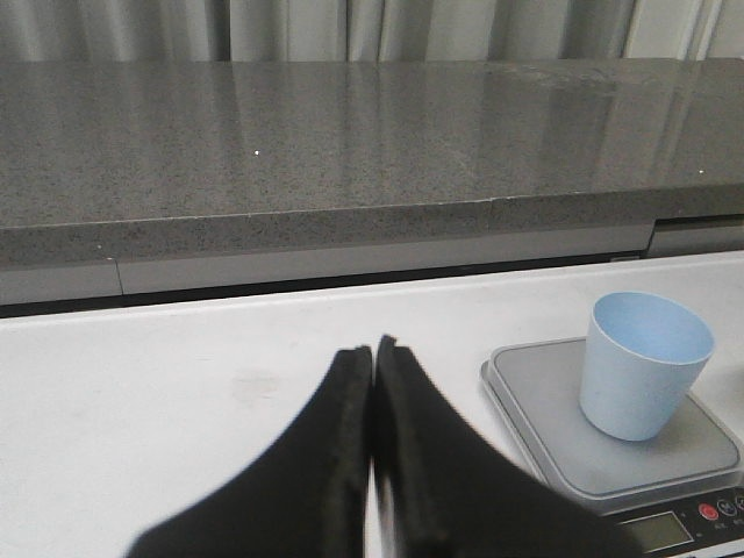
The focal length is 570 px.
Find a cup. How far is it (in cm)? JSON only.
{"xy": [639, 386], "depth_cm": 36.0}
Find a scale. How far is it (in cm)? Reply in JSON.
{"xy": [672, 487], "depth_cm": 36.9}
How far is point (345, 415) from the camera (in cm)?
9.2
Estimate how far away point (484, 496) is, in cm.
6.7
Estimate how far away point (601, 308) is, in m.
0.393
